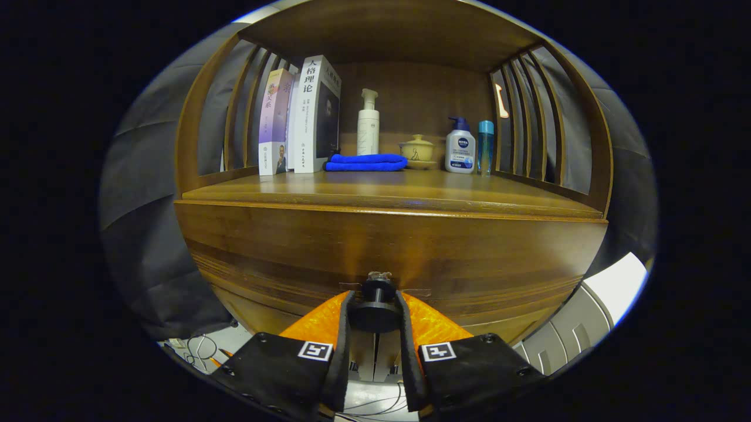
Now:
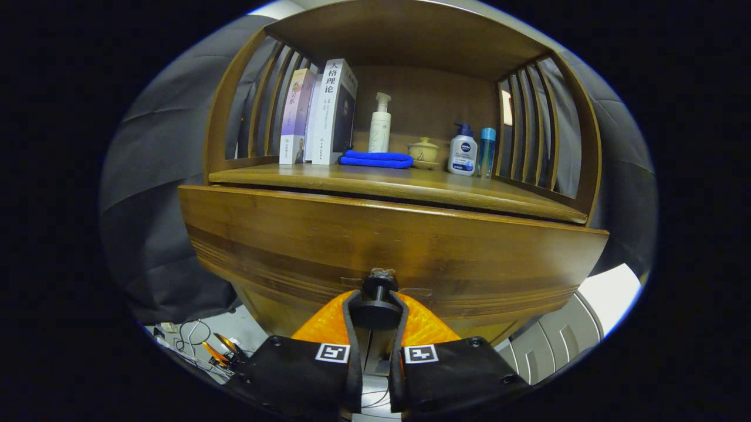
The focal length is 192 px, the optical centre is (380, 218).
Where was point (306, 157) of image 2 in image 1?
[288, 165]
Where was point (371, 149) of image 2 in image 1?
[359, 151]
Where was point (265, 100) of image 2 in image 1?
[240, 106]
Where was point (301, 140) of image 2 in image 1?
[281, 147]
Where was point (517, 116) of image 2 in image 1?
[515, 107]
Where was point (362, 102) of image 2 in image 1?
[347, 101]
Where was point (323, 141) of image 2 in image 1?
[305, 146]
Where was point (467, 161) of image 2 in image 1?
[466, 158]
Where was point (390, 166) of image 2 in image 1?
[382, 169]
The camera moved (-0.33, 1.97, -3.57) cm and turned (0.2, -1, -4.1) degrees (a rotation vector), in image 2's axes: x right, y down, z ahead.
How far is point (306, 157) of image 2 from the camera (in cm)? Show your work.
In image 1: (288, 165)
Lens distortion: too large to triangulate
Depth ≈ 33.9 cm
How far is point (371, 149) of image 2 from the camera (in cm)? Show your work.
In image 1: (359, 151)
Lens distortion: too large to triangulate
Depth ≈ 38.5 cm
